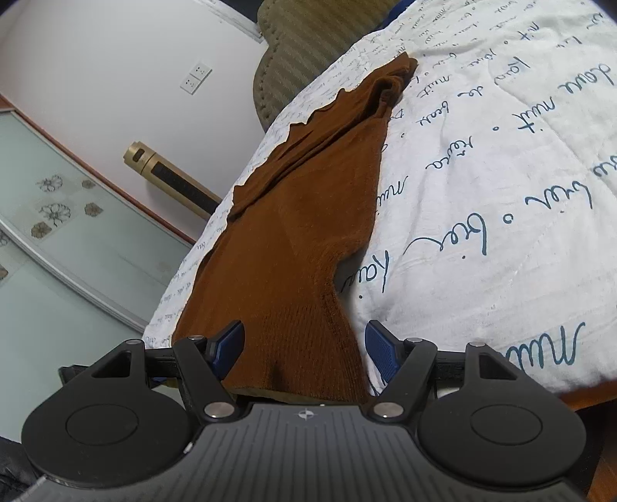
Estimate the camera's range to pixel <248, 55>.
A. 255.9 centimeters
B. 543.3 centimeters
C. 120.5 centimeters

C. 120.5 centimeters

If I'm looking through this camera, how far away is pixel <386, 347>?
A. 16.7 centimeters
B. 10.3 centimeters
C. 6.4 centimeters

B. 10.3 centimeters

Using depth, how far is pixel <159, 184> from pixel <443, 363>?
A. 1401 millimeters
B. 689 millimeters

A. 1401 millimeters

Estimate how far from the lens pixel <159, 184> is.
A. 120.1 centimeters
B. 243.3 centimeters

A. 120.1 centimeters

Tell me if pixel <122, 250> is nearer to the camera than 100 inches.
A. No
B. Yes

B. Yes

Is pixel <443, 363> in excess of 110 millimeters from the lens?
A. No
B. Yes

A. No

